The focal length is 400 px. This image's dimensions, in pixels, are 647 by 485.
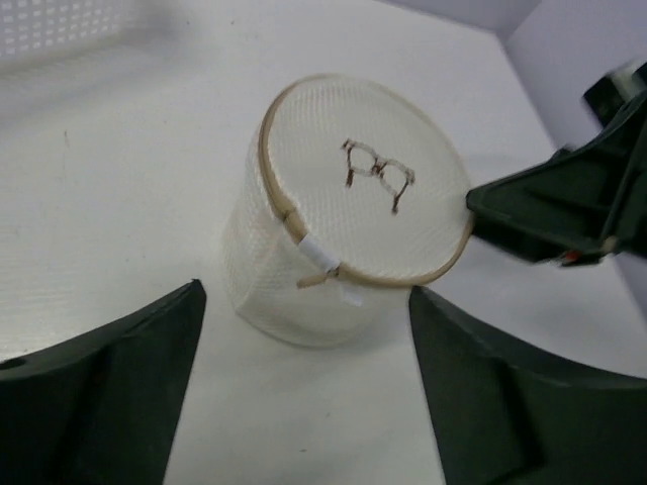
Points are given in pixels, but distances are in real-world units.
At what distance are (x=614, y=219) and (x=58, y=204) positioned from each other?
0.389 metres

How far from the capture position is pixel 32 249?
0.290 m

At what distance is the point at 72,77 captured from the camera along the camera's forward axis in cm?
35.9

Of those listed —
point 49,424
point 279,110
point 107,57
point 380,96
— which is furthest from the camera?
point 107,57

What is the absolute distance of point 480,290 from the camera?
466 mm

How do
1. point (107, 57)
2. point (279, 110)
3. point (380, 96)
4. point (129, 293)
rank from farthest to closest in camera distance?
point (107, 57) → point (129, 293) → point (380, 96) → point (279, 110)

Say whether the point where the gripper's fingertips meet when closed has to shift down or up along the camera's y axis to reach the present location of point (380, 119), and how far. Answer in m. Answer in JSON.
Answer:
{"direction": "up", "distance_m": 0.102}

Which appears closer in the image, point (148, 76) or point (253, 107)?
point (148, 76)

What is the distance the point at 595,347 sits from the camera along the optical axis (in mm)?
513

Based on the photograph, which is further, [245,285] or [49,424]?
[245,285]

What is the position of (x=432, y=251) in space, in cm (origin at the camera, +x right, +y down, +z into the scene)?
(6.6, 0.4, 23.8)

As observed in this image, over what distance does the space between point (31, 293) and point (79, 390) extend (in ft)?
0.852

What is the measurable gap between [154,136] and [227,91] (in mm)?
105

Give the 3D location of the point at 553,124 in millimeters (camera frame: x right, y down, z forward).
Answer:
(437, -227, 739)

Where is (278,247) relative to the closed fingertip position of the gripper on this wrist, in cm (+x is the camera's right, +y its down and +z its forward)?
(-2.0, -1.7, 8.3)

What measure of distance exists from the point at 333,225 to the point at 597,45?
28.42 inches

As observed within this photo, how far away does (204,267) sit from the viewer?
1.109ft

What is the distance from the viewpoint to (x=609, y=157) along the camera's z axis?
9.27 inches

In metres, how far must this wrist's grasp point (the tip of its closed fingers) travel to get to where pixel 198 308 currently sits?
0.040

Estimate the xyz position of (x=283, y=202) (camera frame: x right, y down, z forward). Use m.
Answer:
(-0.021, -0.023, 0.213)

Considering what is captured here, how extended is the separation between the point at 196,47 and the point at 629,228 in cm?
43.7

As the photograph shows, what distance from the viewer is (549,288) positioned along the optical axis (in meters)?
0.521

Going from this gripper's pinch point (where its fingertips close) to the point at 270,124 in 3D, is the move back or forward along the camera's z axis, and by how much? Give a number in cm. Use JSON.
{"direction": "forward", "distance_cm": 7.8}

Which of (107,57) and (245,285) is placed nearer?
(245,285)

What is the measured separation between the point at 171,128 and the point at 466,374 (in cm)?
36.9

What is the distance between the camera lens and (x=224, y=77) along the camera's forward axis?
1.432ft

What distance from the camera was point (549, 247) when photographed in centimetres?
28.1
